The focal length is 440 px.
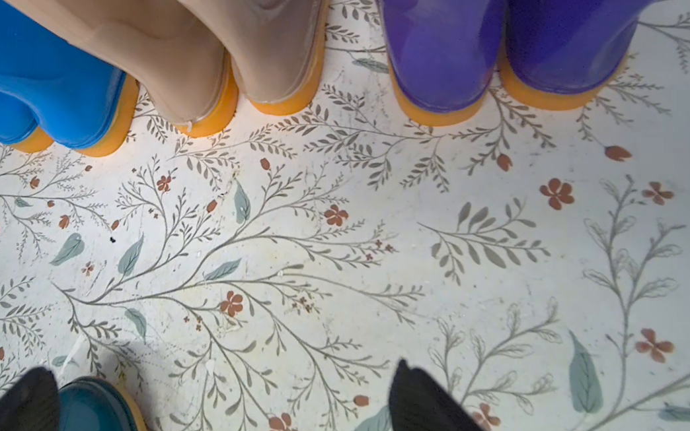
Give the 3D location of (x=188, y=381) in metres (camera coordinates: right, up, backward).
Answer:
(-0.105, -0.102, -0.295)

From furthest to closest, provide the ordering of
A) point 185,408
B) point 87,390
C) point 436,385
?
point 185,408 > point 87,390 > point 436,385

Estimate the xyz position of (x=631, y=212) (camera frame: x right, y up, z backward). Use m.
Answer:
(0.151, 0.006, -0.296)

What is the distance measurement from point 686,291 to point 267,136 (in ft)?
0.808

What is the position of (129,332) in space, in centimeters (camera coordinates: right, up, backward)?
(-15.5, -7.9, -30.8)

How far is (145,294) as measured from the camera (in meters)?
0.313

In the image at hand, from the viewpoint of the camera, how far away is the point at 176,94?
27.8 cm

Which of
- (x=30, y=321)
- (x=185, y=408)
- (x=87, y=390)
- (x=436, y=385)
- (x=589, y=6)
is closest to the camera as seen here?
(x=436, y=385)

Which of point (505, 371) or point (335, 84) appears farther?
point (335, 84)

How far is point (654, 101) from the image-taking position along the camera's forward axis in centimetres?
31.1

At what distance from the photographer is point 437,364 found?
28.6cm

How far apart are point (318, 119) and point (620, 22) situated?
0.176 m

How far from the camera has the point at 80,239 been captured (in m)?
0.331

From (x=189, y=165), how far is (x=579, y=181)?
0.843ft

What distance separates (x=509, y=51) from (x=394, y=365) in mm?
189

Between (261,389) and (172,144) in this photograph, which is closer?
(261,389)

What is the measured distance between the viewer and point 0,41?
208 millimetres

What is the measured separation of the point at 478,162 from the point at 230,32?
17.7cm

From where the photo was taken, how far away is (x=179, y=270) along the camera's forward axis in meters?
0.315

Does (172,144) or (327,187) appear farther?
(172,144)

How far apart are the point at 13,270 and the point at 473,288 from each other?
0.348 m

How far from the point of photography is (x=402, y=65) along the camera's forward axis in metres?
0.276

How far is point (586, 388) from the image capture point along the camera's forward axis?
0.277 meters
